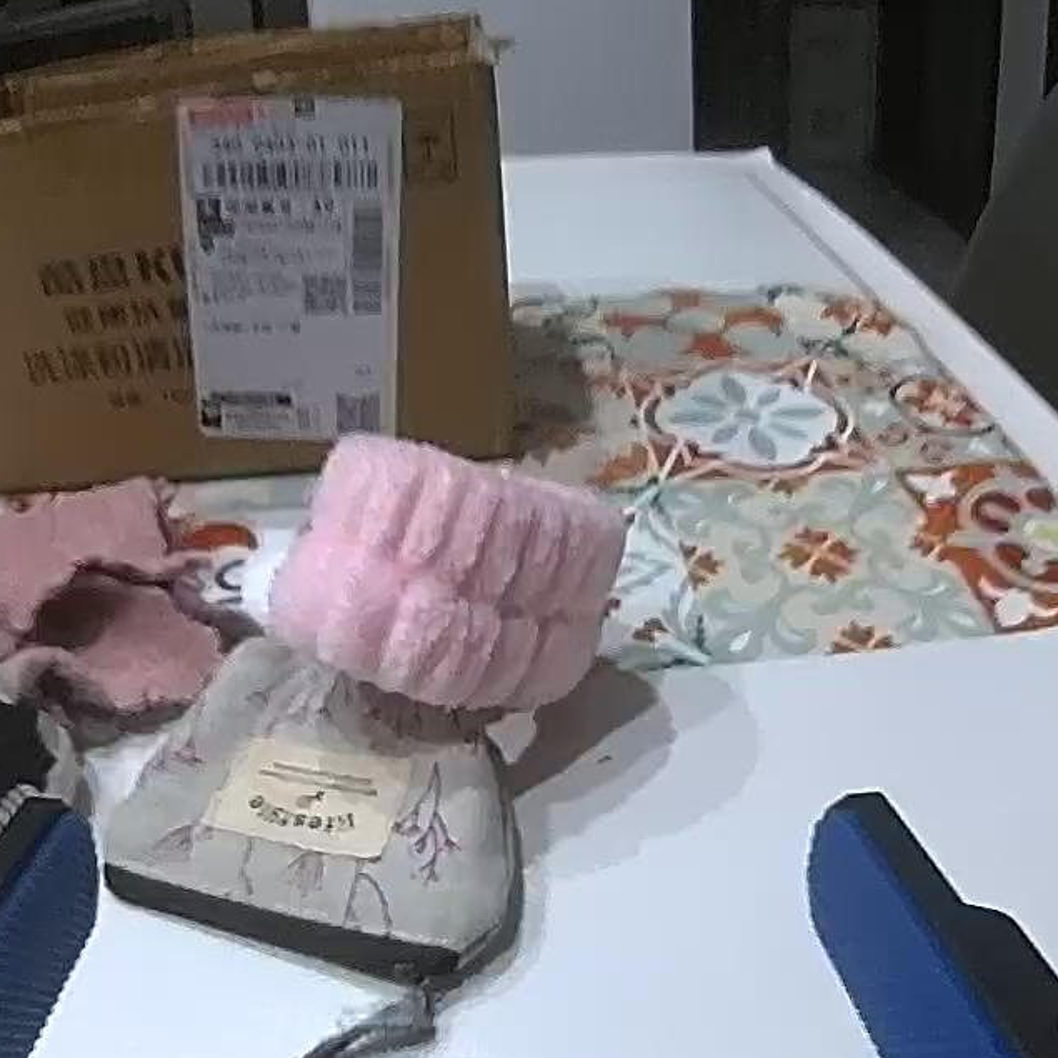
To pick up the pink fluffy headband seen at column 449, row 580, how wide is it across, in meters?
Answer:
0.051
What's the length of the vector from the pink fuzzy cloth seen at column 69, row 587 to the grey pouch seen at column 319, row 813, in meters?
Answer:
0.106
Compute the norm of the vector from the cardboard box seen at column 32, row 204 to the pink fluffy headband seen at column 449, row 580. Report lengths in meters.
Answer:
0.215
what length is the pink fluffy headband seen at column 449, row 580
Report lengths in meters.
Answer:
0.072
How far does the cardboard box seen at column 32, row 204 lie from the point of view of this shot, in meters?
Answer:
0.320
